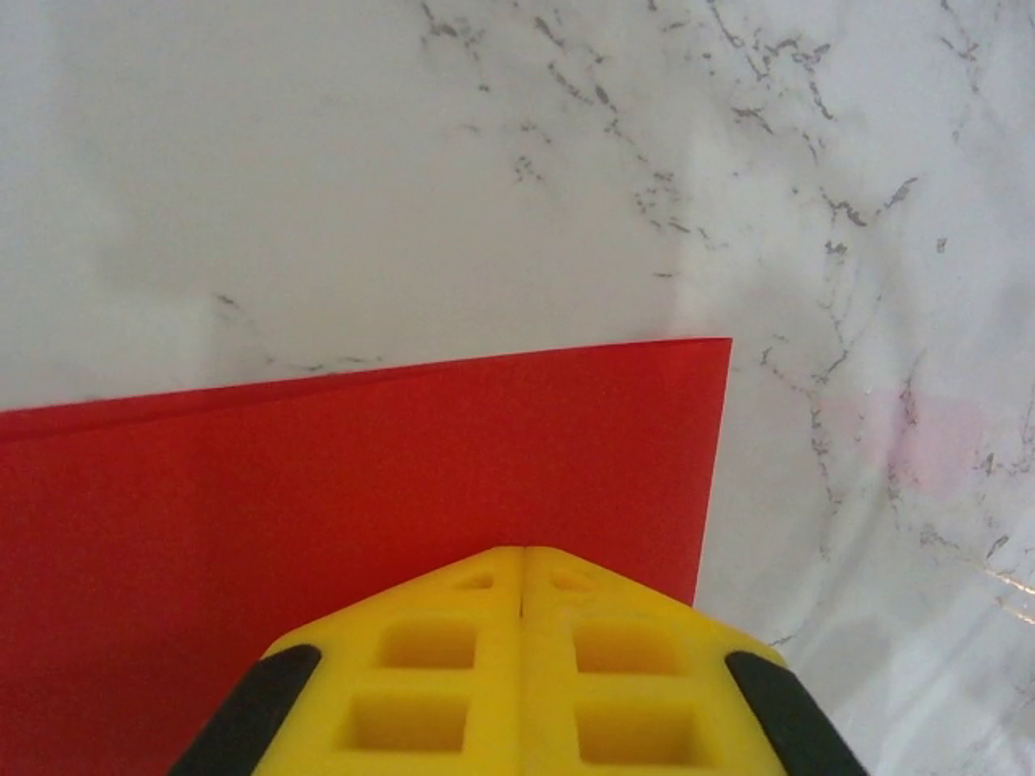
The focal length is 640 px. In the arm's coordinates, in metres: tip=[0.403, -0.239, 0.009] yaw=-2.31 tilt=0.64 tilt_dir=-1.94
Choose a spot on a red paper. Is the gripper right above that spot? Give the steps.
Red paper: pixel (185, 526)
Where the gripper would land: (521, 582)
Error right in the image ≈ -0.042 m
Error up in the image ≈ 0.022 m
Image right, in the arm's axes = (cos(yaw), sin(yaw)) = (cos(-2.31), sin(-2.31)) = (-0.674, -0.739)
Image up, in the arm's axes = (-sin(yaw), cos(yaw)) = (0.739, -0.674)
Move = error right · image right + error up · image up = -0.042 · (-0.674, -0.739) + 0.022 · (0.739, -0.674) = (0.045, 0.016) m
New position = tip + move = (0.403, -0.239) + (0.045, 0.016) = (0.448, -0.223) m
Distance to move = √(0.045² + 0.016²) = 0.048 m
Lined up (within 0.02 m)? 0.048 ≥ 0.02, so no
